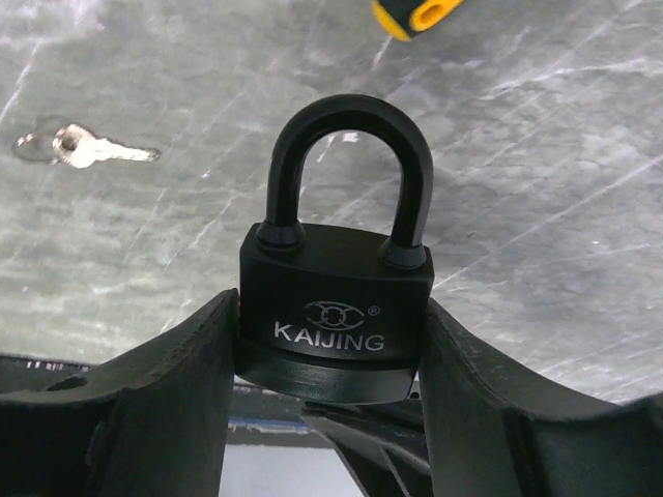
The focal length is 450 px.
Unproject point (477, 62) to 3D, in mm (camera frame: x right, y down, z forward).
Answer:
(67, -85, 202)

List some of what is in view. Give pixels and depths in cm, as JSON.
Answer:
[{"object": "black padlock", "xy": [336, 295], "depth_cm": 11.9}]

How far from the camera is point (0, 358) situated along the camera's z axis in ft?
1.072

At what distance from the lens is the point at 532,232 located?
0.291 metres

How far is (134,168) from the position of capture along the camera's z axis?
0.223 meters

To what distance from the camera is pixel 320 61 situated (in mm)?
194

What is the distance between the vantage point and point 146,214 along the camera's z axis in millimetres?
245

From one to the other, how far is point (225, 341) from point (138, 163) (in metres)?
0.140

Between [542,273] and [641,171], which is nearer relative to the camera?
[641,171]

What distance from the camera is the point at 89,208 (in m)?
0.238

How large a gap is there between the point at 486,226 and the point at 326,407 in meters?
0.161

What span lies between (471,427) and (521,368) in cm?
1.9

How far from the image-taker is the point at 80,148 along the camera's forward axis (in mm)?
212

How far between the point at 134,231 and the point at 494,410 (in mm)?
234

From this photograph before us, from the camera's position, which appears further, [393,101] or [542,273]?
[542,273]

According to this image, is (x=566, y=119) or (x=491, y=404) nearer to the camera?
(x=491, y=404)

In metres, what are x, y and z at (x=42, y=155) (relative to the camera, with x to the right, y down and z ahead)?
(-0.134, -0.043, 0.213)

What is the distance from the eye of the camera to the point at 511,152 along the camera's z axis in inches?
9.49
